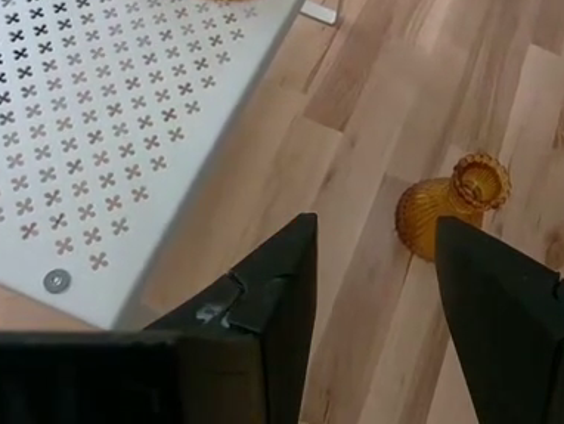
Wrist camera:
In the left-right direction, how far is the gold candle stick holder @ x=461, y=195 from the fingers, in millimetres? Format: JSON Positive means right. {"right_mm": 70}
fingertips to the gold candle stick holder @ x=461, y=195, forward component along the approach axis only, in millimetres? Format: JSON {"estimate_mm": 187}
